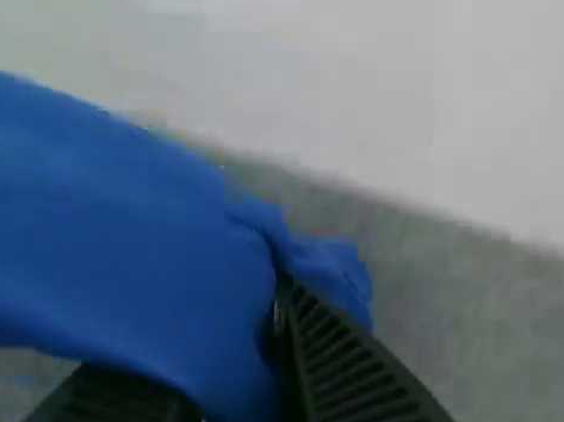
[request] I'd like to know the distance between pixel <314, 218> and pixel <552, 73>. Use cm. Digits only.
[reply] 21.7
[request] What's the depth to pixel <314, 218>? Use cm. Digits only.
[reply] 44.1
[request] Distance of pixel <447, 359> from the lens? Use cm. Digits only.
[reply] 41.0
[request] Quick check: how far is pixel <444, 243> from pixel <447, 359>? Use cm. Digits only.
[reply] 10.5
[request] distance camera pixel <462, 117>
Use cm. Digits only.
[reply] 43.2
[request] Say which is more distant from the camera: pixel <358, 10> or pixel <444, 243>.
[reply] pixel <444, 243>
